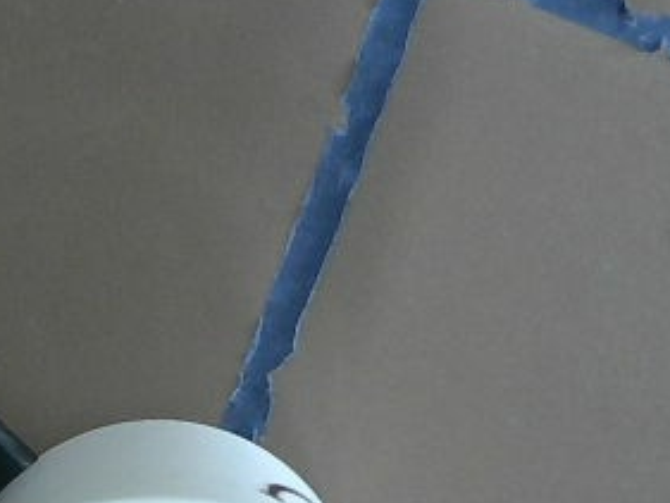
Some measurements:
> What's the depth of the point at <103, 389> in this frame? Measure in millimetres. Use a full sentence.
In camera coordinates, the point at <103, 389> has a depth of 243 millimetres.
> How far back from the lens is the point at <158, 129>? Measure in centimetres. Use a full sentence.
In this image, the depth of the point at <158, 129> is roughly 24 centimetres.
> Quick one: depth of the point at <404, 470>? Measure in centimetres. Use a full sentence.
The point at <404, 470> is at a depth of 25 centimetres.
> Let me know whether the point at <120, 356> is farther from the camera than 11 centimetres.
Yes.
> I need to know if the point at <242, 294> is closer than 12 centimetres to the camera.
No.
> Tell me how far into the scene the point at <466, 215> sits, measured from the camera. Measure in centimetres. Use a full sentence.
The camera sees the point at <466, 215> at a depth of 25 centimetres.
